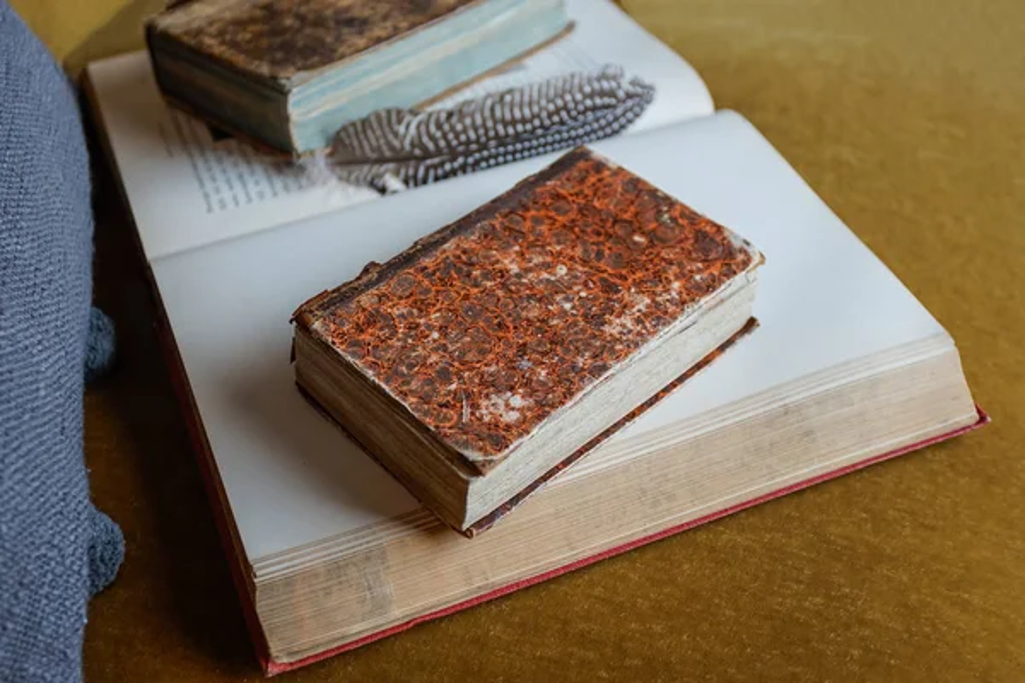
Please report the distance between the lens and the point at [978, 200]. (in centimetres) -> 65.3 cm
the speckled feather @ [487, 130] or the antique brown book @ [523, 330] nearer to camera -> the antique brown book
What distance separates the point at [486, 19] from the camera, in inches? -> 25.5 in
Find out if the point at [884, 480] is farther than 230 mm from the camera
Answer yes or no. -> yes
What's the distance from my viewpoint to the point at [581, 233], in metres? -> 0.532 m
